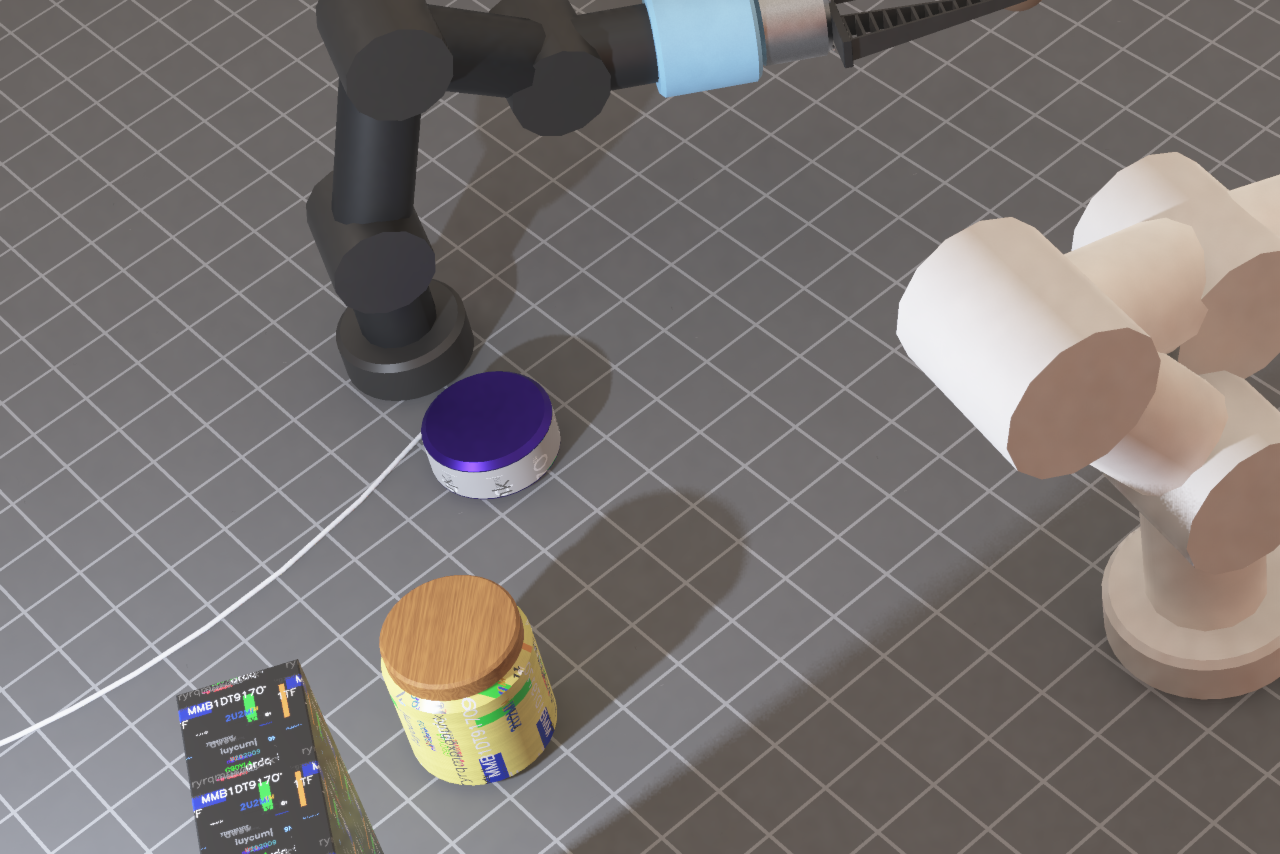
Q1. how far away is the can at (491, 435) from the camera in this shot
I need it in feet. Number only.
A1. 5.8

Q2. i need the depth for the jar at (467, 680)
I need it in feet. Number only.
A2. 5.1

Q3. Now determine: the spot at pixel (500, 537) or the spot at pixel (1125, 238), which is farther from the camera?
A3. spot at pixel (500, 537)

